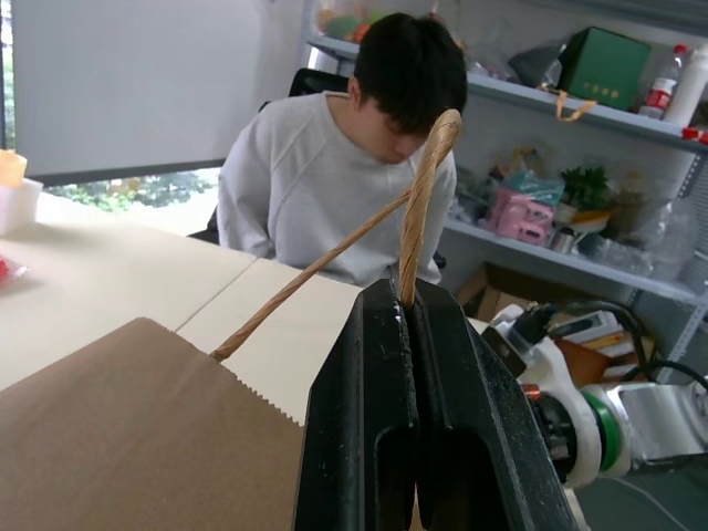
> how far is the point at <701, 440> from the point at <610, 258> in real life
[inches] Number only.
54
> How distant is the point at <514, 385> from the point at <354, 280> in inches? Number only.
32
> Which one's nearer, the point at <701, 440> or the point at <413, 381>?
point at <413, 381>
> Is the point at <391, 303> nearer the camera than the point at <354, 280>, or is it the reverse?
point at <391, 303>
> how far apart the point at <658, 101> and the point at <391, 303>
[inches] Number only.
65
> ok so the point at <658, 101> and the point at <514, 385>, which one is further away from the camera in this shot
point at <658, 101>
